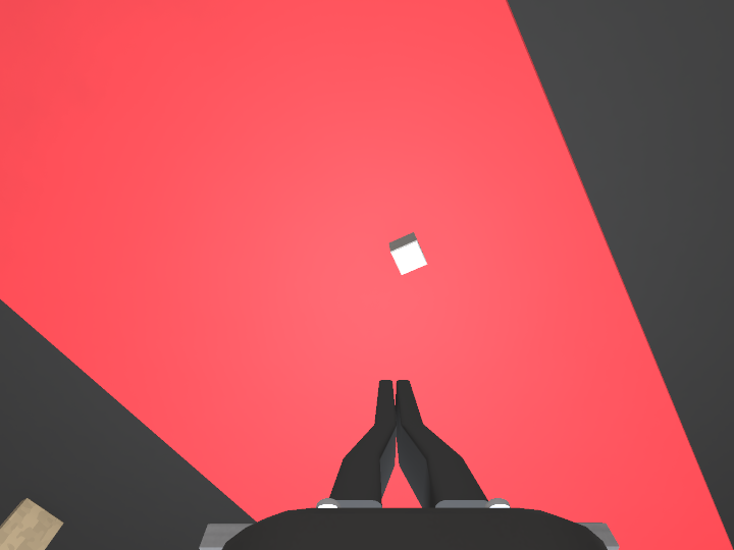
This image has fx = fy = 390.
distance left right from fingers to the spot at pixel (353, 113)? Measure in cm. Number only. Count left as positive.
2.1
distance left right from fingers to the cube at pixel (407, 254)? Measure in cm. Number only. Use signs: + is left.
-3.6
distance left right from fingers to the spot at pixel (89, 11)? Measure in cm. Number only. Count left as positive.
26.1
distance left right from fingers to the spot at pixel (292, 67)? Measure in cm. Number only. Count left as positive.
7.9
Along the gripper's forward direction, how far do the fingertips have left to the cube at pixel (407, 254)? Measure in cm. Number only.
29.5
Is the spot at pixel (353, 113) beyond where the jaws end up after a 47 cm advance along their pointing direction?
no
